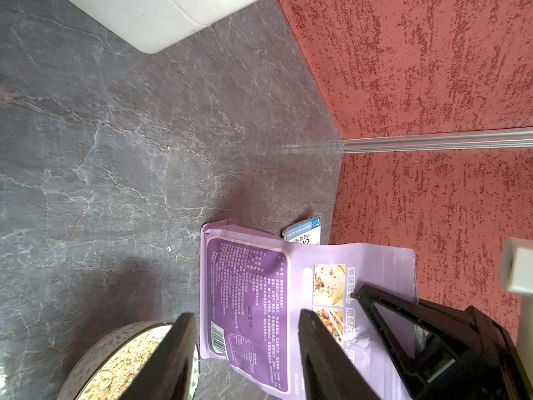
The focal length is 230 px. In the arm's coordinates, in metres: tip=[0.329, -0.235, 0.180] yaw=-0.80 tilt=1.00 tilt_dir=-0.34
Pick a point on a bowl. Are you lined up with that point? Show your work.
Bowl: pixel (97, 347)
Where the gripper would land, going straight down: (83, 246)
Gap right in the picture ≈ -0.008 m, ignoring height (the point only appears right of the landing spot because of the viewpoint)
Gap up in the picture ≈ -0.062 m
Picture right, in the arm's axes = (cos(yaw), sin(yaw)) = (cos(-0.80), sin(-0.80)) = (0.697, -0.717)
Picture up, in the arm's axes = (-sin(yaw), cos(yaw)) = (0.717, 0.697)
Move = gap right × picture right + gap up × picture up = -0.008 × (0.697, -0.717) + (-0.062) × (0.717, 0.697) = (-0.050, -0.037) m
New position = tip + move = (0.329, -0.235) + (-0.050, -0.037) = (0.279, -0.272) m
Length of the move = √((-0.050)² + (-0.037)²) = 0.062 m
Lined up (within 0.02 m)? 0.062 ≥ 0.02, so no
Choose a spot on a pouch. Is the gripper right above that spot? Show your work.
Pouch: pixel (249, 290)
Where the gripper would land, going straight down: (83, 246)
Gap right in the picture ≈ 0.121 m
Gap up in the picture ≈ -0.062 m
Picture right, in the arm's axes = (cos(yaw), sin(yaw)) = (cos(-0.80), sin(-0.80)) = (0.697, -0.717)
Picture up, in the arm's axes = (-sin(yaw), cos(yaw)) = (0.717, 0.697)
Move = gap right × picture right + gap up × picture up = 0.121 × (0.697, -0.717) + (-0.062) × (0.717, 0.697) = (0.040, -0.130) m
New position = tip + move = (0.329, -0.235) + (0.040, -0.130) = (0.369, -0.365) m
Length of the move = √(0.040² + (-0.130)²) = 0.136 m
Lined up (within 0.02 m)? 0.136 ≥ 0.02, so no
